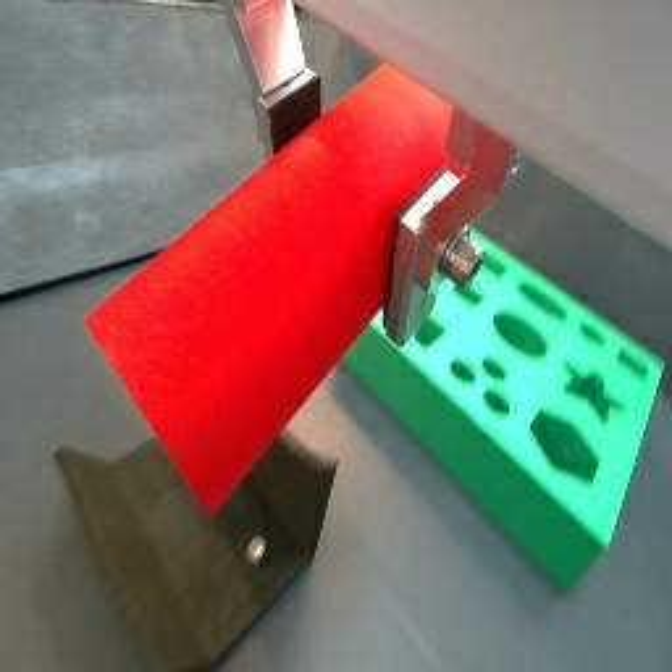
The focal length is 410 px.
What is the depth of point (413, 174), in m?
0.134
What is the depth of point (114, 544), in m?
0.214
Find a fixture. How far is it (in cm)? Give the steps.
Position in the image: (198, 539)
Opposite edges: (94, 558), (314, 549)
Size in the image = sqrt((314 - 94)^2 + (558 - 549)^2) = 220 px
True size: about 12.1 cm
Depth = focal length * true size / size in the image = 410 * 12.1 / 220 = 22.6 cm
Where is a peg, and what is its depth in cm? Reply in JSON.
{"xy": [250, 316], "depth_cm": 10.9}
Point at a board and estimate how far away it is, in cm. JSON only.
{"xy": [539, 368], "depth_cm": 35.5}
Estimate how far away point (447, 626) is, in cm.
25.5
